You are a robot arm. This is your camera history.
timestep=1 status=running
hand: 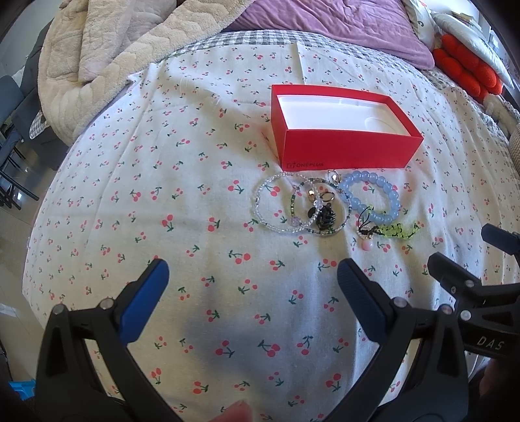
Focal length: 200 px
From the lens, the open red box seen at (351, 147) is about 7.1 inches away.
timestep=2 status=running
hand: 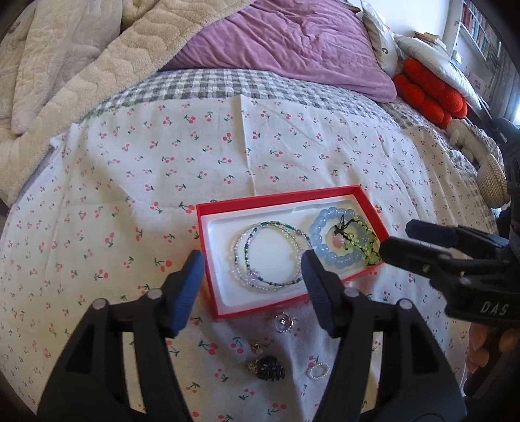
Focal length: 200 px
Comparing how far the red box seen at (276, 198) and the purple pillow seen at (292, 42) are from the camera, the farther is the purple pillow.
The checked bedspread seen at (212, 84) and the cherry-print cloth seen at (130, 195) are 10.2 inches apart.
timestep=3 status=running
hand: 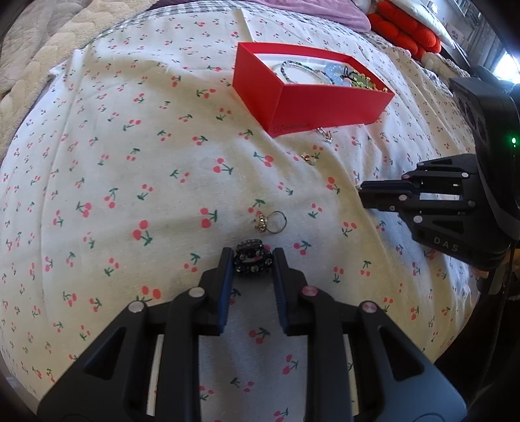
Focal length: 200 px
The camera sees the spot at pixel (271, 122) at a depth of 6.2 inches.
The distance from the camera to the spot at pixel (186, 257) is 4.7 inches.
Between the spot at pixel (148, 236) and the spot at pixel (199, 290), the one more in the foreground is the spot at pixel (199, 290).
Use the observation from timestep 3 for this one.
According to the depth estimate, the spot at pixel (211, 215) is 5.3 inches from the camera.
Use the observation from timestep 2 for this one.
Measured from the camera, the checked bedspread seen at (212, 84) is 12.7 inches away.
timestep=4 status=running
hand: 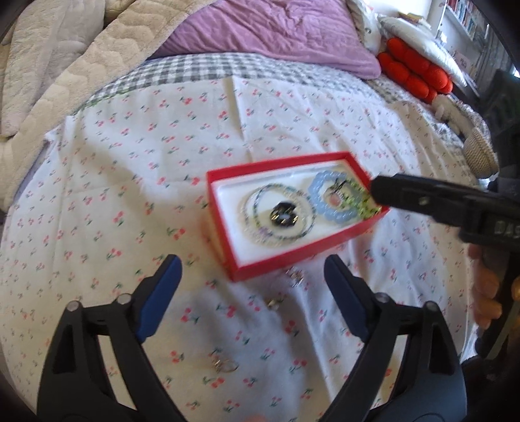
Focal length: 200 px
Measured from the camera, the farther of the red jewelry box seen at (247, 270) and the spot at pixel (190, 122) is the spot at pixel (190, 122).
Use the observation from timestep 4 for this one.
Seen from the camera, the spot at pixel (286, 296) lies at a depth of 6.9 inches.
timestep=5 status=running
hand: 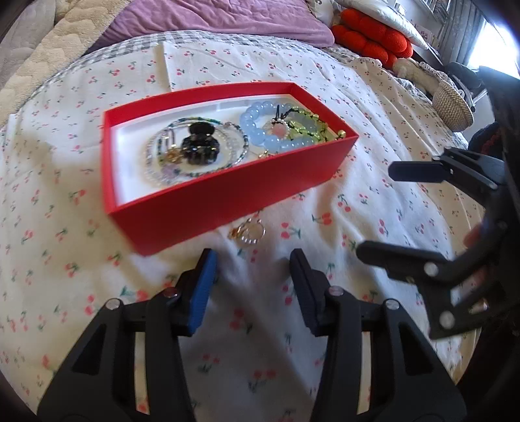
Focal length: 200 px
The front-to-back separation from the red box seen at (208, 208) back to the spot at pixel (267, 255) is 0.8 inches.
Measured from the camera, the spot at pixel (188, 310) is 2.7 inches away.
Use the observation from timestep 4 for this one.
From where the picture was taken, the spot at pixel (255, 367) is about 5.4 inches away.
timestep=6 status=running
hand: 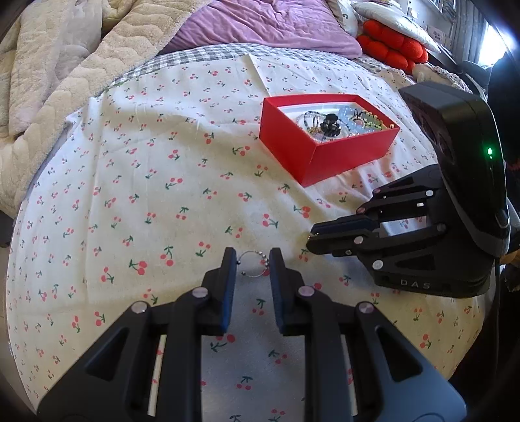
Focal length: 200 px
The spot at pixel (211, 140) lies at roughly 8.3 inches from the camera.
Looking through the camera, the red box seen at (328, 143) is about 6.2 inches away.
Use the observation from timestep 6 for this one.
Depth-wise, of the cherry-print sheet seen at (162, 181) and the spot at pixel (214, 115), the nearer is the cherry-print sheet seen at (162, 181).
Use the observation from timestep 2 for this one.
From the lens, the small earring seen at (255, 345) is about 5.7 inches away.
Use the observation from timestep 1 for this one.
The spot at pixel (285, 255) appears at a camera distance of 6.6 inches.
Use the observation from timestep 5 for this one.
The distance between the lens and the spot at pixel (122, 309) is 2.4 inches.
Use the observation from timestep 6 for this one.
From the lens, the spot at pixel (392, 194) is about 5.6 inches away.
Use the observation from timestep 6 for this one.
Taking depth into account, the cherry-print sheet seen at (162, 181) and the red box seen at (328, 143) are 6.4 inches apart.
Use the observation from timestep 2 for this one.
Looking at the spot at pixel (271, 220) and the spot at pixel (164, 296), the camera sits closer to the spot at pixel (164, 296).
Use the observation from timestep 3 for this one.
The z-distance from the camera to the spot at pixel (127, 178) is 5.3 inches.
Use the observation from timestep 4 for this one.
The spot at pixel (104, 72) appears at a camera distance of 10.8 inches.
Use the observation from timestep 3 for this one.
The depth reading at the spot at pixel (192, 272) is 4.6 inches.
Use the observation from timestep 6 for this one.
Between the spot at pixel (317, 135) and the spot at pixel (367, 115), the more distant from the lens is the spot at pixel (367, 115).
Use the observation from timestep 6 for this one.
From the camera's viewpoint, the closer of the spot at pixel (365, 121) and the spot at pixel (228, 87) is the spot at pixel (365, 121).
